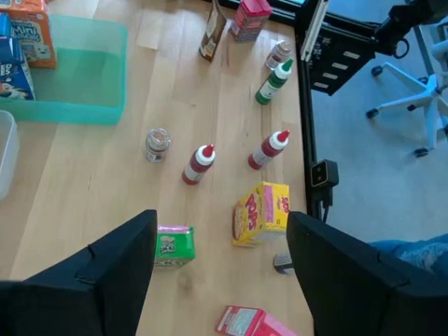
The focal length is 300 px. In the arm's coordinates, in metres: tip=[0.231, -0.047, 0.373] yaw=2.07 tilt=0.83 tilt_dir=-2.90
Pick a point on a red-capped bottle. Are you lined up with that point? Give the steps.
Red-capped bottle: at (203, 155)
Spot straight below the gripper: (132, 293)
Gap right in the image ≈ 0.082 m
Gap up in the image ≈ 0.185 m
Image right, in the arm's axes = (cos(yaw), sin(yaw)) = (cos(2.07), sin(2.07)) = (-0.479, 0.878)
Image up, in the arm's axes = (-sin(yaw), cos(yaw)) = (-0.878, -0.479)
Move = gap right × image right + gap up × image up = 0.082 × (-0.479, 0.878) + 0.185 × (-0.878, -0.479) = (-0.202, -0.017) m
Goal = tip + move = (0.231, -0.047) + (-0.202, -0.017) = (0.029, -0.064) m
Distance to move = √((-0.202)² + (-0.017)²) = 0.203 m
Lined up (within 0.02 m)? 0.203 ≥ 0.02, so no
